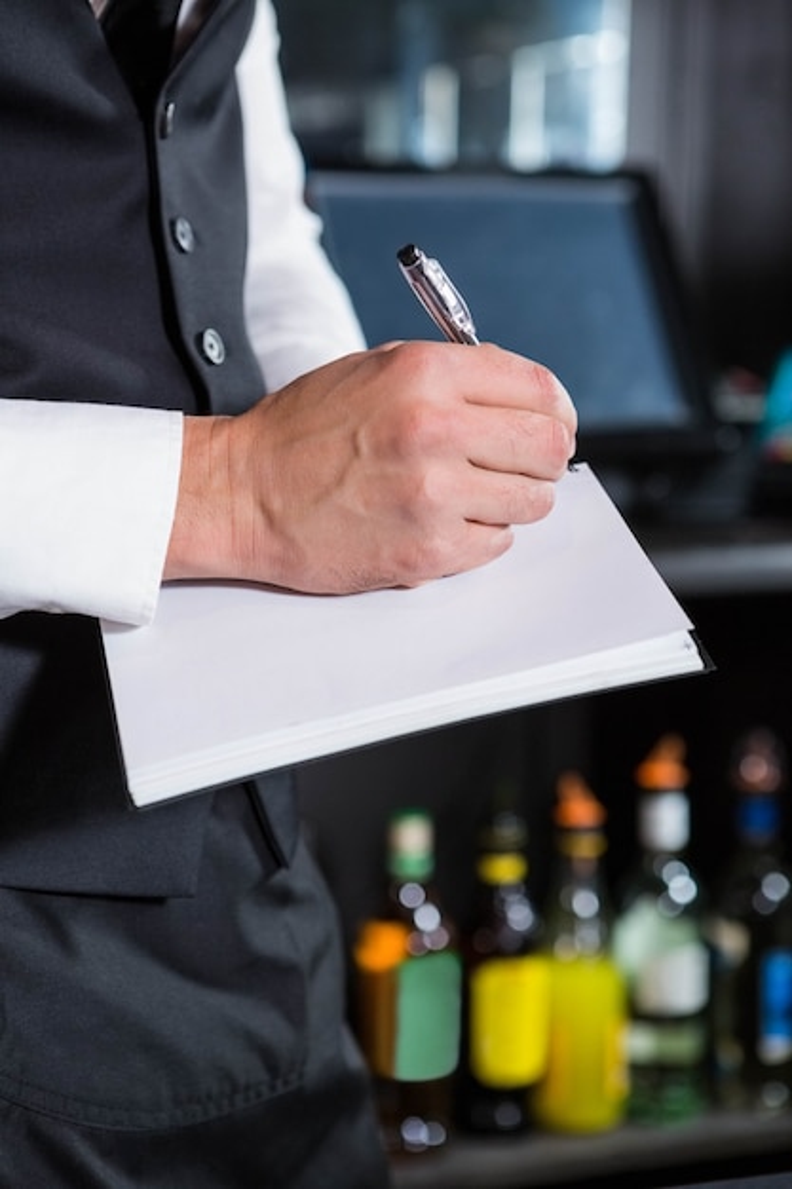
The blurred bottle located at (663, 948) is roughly 7 cm across.
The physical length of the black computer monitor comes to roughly 32 cm.
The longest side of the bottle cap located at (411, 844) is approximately 5 cm.
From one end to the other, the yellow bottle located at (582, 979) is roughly 26 cm.
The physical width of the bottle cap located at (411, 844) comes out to 3 cm.
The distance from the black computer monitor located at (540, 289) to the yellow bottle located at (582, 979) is 50 cm.
